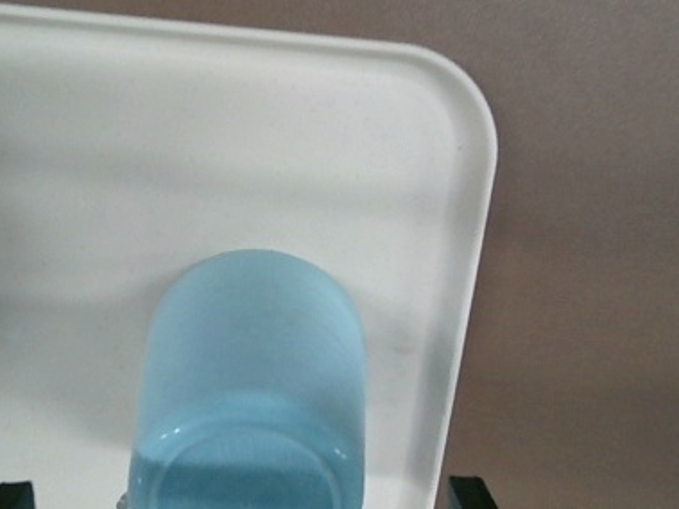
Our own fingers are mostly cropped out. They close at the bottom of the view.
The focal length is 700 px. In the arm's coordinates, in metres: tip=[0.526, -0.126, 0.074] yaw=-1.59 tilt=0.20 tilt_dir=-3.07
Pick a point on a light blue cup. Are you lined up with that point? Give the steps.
Light blue cup: pixel (244, 483)
Spot straight below the gripper: (245, 492)
Offset right in the image: about 0.001 m
Offset up in the image: about 0.009 m
Image right, in the arm's axes = (cos(yaw), sin(yaw)) = (cos(-1.59), sin(-1.59)) = (-0.019, -1.000)
Image up, in the arm's axes = (-sin(yaw), cos(yaw)) = (1.000, -0.019)
Move = offset right * image right + offset up * image up = 0.001 * (-0.019, -1.000) + 0.009 * (1.000, -0.019) = (0.009, -0.001) m
Goal = tip + move = (0.526, -0.126) + (0.009, -0.001) = (0.535, -0.127) m
Distance to move = sqrt(0.009^2 + (-0.001)^2) = 0.009 m
Lined up (within 0.02 m)? 0.009 < 0.02, so yes
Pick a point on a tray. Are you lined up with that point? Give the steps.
Tray: pixel (45, 160)
Spot straight below the gripper: (245, 492)
Offset right in the image: about -0.063 m
Offset up in the image: about 0.067 m
Image right, in the arm's axes = (cos(yaw), sin(yaw)) = (cos(-1.59), sin(-1.59)) = (-0.019, -1.000)
Image up, in the arm's axes = (-sin(yaw), cos(yaw)) = (1.000, -0.019)
Move = offset right * image right + offset up * image up = -0.063 * (-0.019, -1.000) + 0.067 * (1.000, -0.019) = (0.068, 0.062) m
Goal = tip + move = (0.526, -0.126) + (0.068, 0.062) = (0.594, -0.064) m
Distance to move = sqrt(0.068^2 + 0.062^2) = 0.092 m
Lined up (within 0.02 m)? 0.092 >= 0.02, so no
